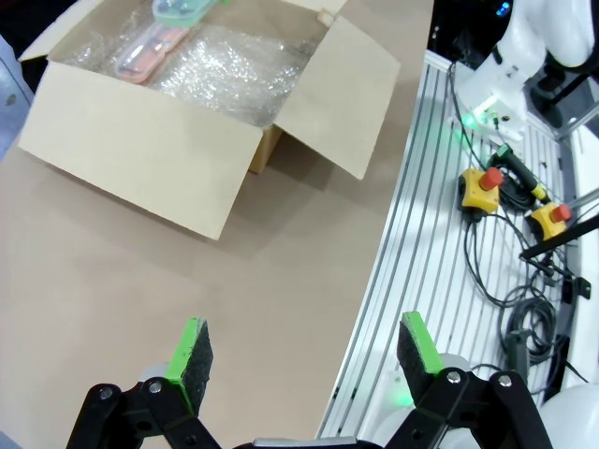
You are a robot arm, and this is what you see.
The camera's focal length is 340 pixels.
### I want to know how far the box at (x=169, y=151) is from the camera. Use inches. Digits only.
13.7

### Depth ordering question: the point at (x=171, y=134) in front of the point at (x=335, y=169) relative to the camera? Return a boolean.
True

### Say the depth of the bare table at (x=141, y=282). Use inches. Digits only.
14.7

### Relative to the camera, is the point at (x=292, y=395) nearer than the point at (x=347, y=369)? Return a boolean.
True

